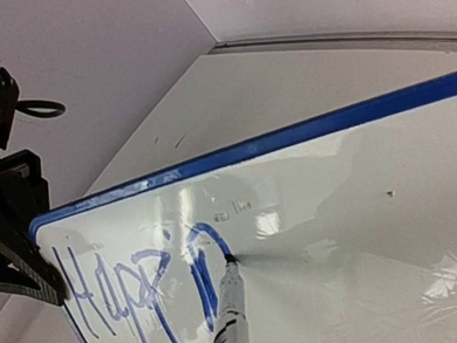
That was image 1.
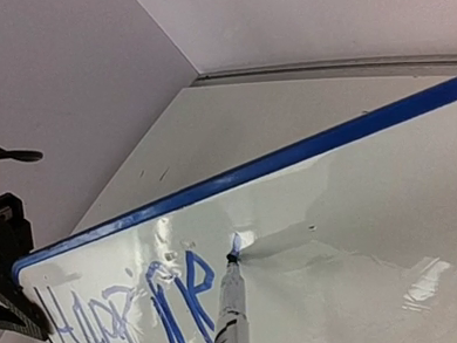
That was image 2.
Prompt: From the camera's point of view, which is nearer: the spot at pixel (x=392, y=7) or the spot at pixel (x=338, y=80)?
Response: the spot at pixel (x=392, y=7)

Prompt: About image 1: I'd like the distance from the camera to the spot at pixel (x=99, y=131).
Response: 68.3 cm

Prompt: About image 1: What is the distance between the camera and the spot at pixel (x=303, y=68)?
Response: 51.8 cm

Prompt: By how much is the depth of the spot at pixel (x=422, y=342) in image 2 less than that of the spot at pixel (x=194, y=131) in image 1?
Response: 44.3 cm

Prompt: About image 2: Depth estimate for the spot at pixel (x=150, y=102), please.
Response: 76.5 cm

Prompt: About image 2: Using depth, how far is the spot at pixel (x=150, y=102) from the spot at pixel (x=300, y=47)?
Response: 32.4 cm

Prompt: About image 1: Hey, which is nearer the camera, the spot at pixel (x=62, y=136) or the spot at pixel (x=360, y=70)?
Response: the spot at pixel (x=360, y=70)

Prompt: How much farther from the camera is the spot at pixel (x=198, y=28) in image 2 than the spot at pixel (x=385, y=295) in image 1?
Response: 56.3 cm

